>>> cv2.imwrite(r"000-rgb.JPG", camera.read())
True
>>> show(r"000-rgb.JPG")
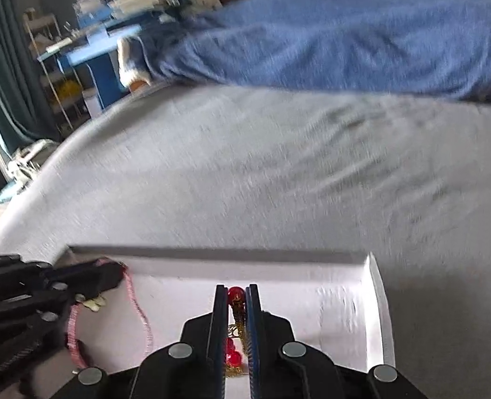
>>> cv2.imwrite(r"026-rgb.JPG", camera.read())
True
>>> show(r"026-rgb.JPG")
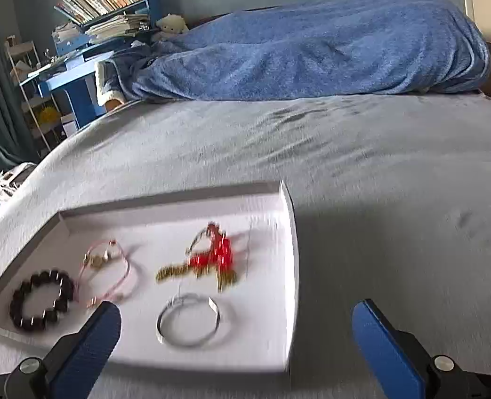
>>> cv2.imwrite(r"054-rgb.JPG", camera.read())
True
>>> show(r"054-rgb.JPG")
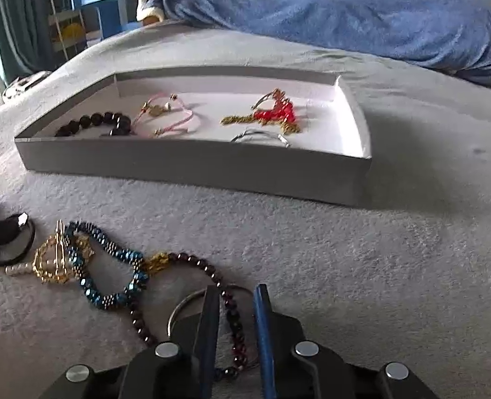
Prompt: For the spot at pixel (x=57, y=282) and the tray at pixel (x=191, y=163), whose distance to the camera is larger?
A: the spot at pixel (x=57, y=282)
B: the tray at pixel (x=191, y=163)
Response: B

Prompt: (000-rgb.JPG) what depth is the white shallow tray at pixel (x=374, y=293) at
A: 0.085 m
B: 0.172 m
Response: B

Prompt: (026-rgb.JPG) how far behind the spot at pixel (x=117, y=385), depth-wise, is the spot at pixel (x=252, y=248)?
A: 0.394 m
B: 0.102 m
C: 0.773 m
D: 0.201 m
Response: B

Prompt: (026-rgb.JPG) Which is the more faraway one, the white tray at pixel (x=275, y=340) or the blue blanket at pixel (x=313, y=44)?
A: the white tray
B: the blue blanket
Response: B

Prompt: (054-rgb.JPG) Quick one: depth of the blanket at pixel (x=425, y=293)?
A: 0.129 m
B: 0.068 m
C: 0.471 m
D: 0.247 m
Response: A

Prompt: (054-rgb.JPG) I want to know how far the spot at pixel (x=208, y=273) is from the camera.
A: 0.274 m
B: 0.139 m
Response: B

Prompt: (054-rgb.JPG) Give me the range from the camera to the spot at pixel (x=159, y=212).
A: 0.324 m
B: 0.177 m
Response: B

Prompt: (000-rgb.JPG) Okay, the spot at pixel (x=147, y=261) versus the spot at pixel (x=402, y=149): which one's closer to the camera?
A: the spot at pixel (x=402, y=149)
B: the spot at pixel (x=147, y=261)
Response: B

